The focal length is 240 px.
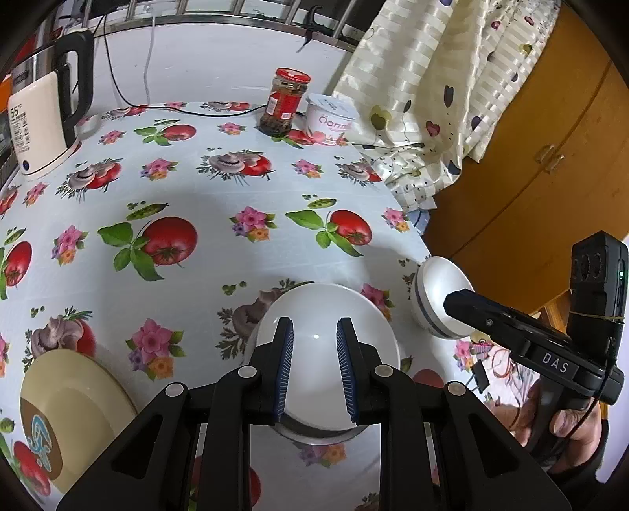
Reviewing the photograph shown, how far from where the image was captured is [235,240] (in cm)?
26.4

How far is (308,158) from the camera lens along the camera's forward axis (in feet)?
1.365

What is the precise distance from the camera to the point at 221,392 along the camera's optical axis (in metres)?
0.066

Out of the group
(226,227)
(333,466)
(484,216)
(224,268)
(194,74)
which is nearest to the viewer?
(333,466)

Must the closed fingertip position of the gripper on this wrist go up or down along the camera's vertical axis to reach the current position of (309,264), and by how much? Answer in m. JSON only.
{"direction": "up", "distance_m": 0.034}

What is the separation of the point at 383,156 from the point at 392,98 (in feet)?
0.556

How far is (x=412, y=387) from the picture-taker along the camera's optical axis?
6.7cm

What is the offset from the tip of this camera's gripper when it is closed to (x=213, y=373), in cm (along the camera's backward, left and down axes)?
(-5.2, 8.6, 6.0)

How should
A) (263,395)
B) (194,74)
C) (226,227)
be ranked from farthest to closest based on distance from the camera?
(194,74)
(226,227)
(263,395)

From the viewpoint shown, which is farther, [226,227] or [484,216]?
[484,216]

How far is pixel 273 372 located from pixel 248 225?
0.747 ft

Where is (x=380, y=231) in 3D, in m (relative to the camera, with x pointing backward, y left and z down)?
(-0.367, -0.107, -0.051)

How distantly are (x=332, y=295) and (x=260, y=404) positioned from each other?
127 mm

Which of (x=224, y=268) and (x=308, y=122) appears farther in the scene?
(x=308, y=122)

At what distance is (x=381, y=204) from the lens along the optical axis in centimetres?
41.1

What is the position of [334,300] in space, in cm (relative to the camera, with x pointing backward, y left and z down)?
(-18.9, -1.7, 2.8)

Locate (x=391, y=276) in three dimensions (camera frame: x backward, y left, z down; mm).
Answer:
(-320, -108, 18)

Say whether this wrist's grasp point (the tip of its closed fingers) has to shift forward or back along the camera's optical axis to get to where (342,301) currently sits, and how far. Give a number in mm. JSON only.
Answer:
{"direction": "forward", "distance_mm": 60}

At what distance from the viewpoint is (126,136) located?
29.2 cm

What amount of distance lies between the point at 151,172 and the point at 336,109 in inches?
14.24

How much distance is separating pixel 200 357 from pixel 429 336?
10.84 inches

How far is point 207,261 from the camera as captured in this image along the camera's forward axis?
23.8 centimetres

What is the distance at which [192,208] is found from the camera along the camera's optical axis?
266 millimetres

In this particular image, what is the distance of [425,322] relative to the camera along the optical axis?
0.246 meters

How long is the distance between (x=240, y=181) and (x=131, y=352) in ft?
0.856

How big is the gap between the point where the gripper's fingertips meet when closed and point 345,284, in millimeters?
160

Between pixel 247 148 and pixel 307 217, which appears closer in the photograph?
pixel 307 217
